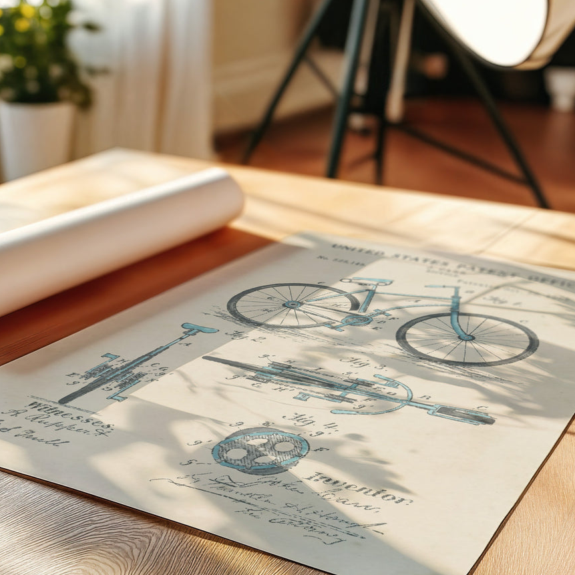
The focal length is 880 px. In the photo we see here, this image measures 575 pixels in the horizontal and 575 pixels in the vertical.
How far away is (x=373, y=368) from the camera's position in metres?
0.70

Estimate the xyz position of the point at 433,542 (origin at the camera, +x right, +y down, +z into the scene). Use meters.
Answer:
(0.08, 0.14, 0.49)

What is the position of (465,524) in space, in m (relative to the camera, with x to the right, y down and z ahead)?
(0.10, 0.14, 0.51)

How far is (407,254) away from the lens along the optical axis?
99 cm

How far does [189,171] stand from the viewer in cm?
130

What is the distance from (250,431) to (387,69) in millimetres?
1385

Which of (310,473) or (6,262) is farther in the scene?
(6,262)

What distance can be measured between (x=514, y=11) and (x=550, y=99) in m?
3.92

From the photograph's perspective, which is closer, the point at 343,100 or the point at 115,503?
the point at 115,503

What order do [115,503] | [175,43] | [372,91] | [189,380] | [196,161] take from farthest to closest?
[175,43] > [372,91] > [196,161] > [189,380] > [115,503]

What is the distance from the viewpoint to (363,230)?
1083mm

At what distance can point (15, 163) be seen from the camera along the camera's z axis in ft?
8.06

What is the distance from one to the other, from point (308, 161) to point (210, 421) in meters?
2.78

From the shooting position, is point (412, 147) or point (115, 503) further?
point (412, 147)

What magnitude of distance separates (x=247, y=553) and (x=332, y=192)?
0.81m

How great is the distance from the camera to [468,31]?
775 millimetres

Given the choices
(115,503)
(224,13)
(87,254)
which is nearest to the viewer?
(115,503)

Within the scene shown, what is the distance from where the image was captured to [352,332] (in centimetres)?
77

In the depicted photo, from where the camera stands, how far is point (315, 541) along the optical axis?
49 cm

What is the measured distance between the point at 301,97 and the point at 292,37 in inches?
10.4

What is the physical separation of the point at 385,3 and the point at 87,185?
0.82 meters

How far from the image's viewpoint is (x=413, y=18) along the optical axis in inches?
154

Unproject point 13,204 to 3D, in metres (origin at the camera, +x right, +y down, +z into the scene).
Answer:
(-0.35, -0.11, 1.11)
